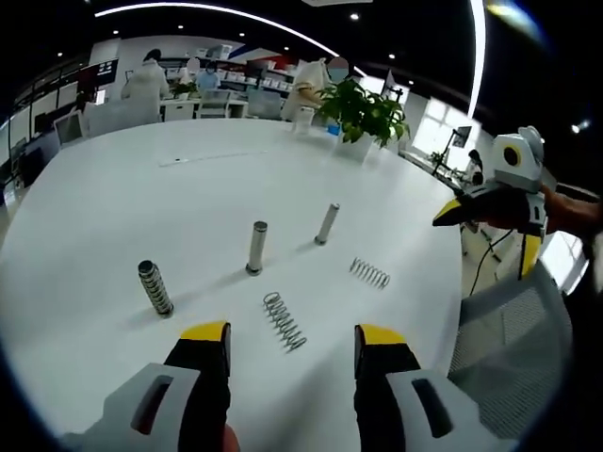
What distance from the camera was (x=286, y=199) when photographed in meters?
0.33

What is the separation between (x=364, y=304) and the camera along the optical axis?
0.20 metres

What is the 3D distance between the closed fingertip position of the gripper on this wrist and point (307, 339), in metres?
0.05

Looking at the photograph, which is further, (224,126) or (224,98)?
(224,98)

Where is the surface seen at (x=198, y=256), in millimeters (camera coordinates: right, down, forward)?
(-104, 23, 192)

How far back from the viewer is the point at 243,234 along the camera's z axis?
0.780 feet

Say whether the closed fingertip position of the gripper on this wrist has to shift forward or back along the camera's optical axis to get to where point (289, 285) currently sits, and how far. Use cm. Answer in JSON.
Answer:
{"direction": "forward", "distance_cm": 8.0}

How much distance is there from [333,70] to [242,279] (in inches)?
75.14

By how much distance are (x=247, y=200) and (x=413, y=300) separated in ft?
0.92

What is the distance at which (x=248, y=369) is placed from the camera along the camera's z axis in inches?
4.77

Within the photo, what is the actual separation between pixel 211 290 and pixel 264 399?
107mm

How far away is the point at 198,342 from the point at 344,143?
0.80m

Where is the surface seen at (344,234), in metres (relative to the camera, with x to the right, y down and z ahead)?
(0.072, 0.000, 0.294)

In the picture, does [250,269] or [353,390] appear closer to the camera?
[353,390]

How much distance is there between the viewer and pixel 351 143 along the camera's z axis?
0.70 meters

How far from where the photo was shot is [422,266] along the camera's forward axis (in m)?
0.28

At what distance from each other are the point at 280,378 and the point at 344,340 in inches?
2.70

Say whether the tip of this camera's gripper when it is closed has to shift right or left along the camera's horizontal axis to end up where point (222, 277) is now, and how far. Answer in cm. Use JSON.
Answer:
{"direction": "left", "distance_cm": 7.5}

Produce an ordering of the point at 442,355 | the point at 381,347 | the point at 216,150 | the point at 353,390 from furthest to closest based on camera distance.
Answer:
the point at 216,150, the point at 442,355, the point at 353,390, the point at 381,347

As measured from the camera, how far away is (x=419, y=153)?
4.32 meters

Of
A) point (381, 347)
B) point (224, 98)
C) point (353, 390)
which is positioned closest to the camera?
point (381, 347)

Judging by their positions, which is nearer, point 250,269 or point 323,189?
point 250,269

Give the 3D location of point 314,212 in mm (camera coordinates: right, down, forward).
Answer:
(29, -37, 322)

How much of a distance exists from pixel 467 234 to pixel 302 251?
429.6cm

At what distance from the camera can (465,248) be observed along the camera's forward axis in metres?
2.33

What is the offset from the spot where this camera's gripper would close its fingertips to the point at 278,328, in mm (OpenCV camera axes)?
(-19, 21, 41)

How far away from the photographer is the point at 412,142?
4.36m
